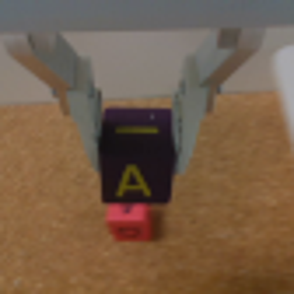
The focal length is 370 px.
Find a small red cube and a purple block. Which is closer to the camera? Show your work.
Small red cube: pixel (127, 222), depth ≈ 32.3 cm
Purple block: pixel (138, 155), depth ≈ 16.7 cm
Compare the depths: 16.7 < 32.3
Closer to the camera: purple block
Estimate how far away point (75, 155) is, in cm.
42.3
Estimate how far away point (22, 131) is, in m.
0.461
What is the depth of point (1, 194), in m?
0.398
